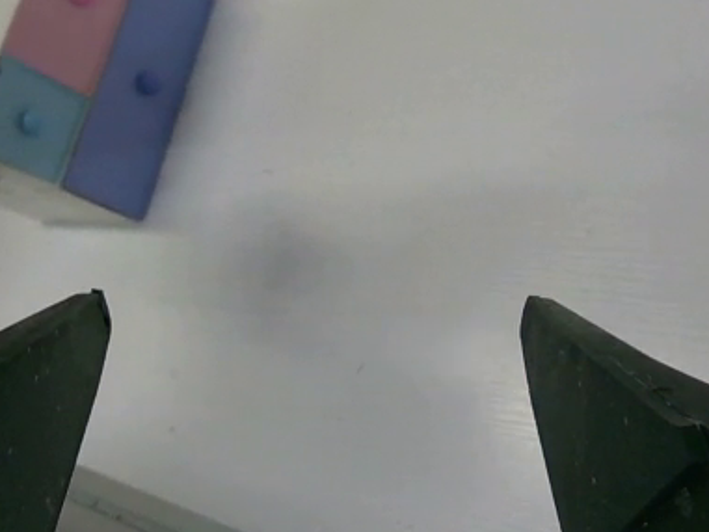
the surface at (428, 64) depth (mm):
470
estimated 3D distance, the surface at (116, 397) to the surface at (259, 289) (mm):
155
camera-to-surface at (588, 419) distance (mm):
113
measured distance the surface at (423, 54) to the surface at (588, 419) (mm):
397
the surface at (676, 410) / the surface at (218, 257) distance (mm):
468
